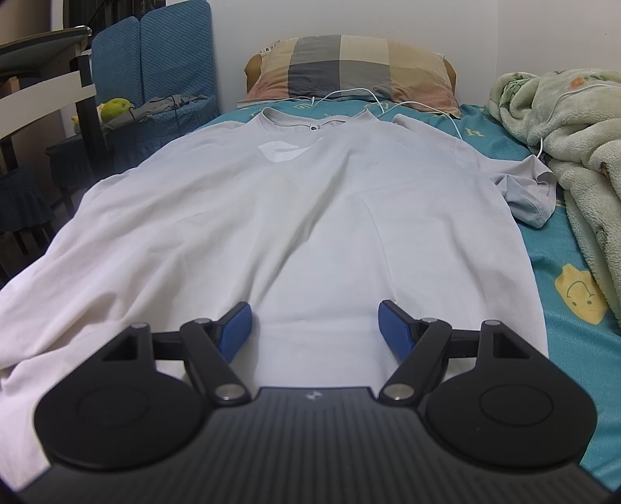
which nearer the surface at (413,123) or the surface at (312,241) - the surface at (312,241)
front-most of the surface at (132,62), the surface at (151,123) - the surface at (151,123)
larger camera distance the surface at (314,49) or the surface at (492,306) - the surface at (314,49)
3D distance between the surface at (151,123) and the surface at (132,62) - 54.0cm
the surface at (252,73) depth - 99.8cm
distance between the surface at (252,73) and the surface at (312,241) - 106.2cm
